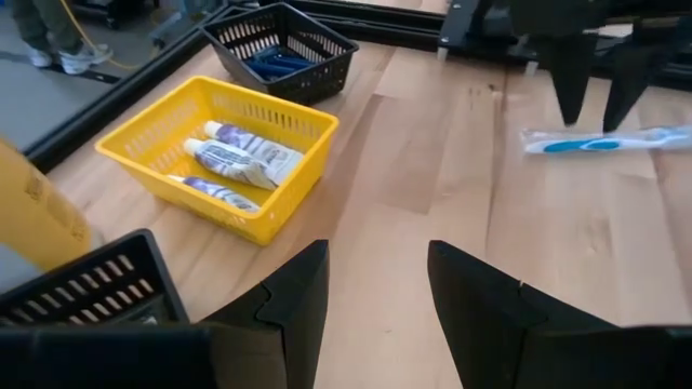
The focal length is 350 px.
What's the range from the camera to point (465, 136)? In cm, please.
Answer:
around 34 cm
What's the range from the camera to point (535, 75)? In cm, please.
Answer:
around 41 cm
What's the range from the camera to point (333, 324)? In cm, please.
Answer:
around 23 cm
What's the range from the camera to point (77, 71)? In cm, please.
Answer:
around 198 cm
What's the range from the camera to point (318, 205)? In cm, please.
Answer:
around 29 cm
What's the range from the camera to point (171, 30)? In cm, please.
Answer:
around 229 cm
